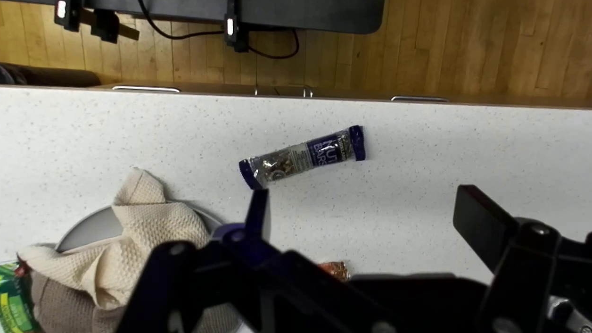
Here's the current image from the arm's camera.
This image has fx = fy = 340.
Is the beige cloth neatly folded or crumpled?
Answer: Crumpled
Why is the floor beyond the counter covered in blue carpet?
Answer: It isn't; it's a wooden floor.
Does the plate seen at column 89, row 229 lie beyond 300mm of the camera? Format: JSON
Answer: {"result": true}
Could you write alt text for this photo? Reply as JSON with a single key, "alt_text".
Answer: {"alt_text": "Overhead view of a speckled white counter with a wrapped snack bar, crumpled cloths on a round grey dish, and dark gripper parts in the foreground."}
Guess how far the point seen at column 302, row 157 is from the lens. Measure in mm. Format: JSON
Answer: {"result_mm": 433}
